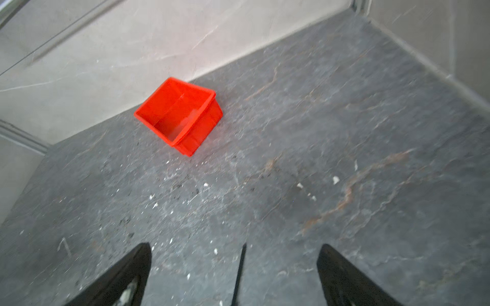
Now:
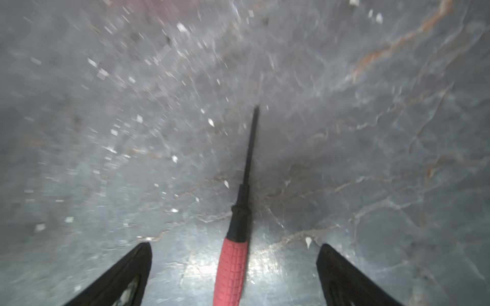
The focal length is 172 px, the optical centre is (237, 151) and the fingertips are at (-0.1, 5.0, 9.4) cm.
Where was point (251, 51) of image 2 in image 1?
[243, 206]
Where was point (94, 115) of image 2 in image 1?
[142, 233]
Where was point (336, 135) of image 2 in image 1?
[293, 274]
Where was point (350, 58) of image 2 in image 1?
[300, 220]
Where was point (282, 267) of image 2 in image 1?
out of view
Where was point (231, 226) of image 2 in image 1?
out of view
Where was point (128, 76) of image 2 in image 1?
[169, 209]
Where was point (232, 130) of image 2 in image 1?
[228, 259]
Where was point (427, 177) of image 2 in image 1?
out of view
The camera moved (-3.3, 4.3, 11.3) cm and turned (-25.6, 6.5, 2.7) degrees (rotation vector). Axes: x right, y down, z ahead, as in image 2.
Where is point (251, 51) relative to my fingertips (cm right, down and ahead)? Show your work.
Match in image 1: (243, 206)
Lens distortion: small, but non-square pixels can throw off triangulation
Depth ~ 15.7 cm
Right of the camera ~ 1.3 cm
Down from the camera ~ -8.5 cm
Offset = (right, down, depth) - fingertips = (1.3, -8.5, 15.7) - (-0.1, 5.0, 9.4) = (1.4, -13.5, 6.3) cm
If I closed now, would that point be between the fingertips? no
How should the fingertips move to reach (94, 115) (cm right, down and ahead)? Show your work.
Match in image 1: (142, 233)
Lens distortion: small, but non-square pixels can throw off triangulation
Depth ~ 19.8 cm
Right of the camera ~ -16.5 cm
Down from the camera ~ -3.8 cm
Offset = (right, down, depth) - fingertips = (-16.5, -3.8, 19.8) - (-0.1, 5.0, 9.4) = (-16.4, -8.8, 10.4) cm
If I closed now, would that point be between the fingertips? no
